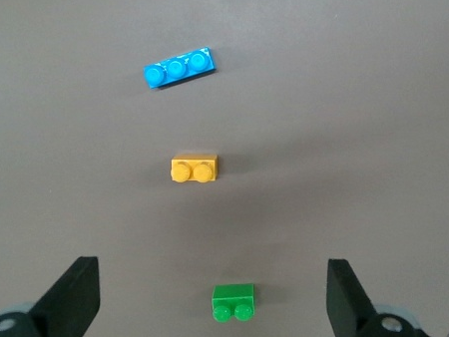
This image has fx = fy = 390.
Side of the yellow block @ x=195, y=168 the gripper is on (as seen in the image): right
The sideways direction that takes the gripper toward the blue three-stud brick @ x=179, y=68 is left.
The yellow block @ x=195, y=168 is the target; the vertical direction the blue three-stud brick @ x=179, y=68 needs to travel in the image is down.
